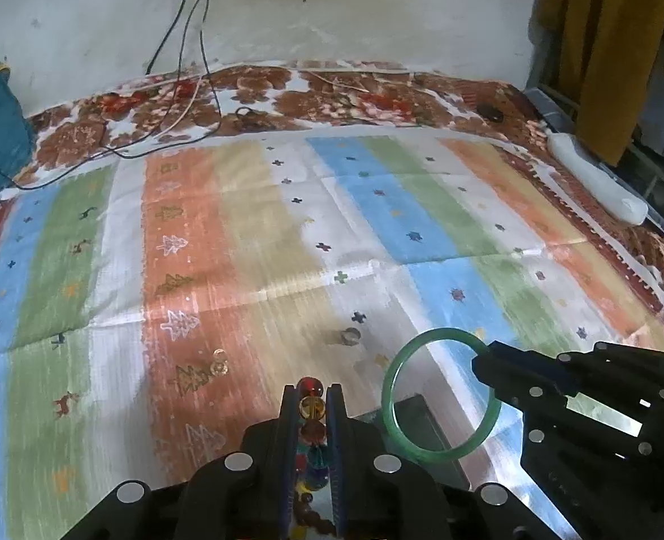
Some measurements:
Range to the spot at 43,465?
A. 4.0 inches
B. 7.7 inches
B.

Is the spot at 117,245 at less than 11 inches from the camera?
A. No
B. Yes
A.

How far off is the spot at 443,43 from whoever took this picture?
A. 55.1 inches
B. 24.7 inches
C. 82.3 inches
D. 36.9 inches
D.

